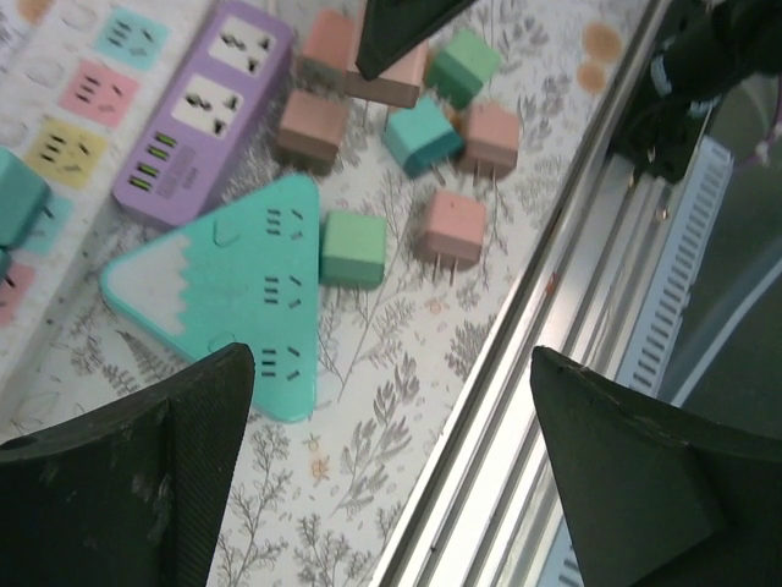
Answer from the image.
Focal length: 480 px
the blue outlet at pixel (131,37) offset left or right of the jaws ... 161 millimeters to the left.
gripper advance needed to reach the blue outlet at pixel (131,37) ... 225 millimeters.
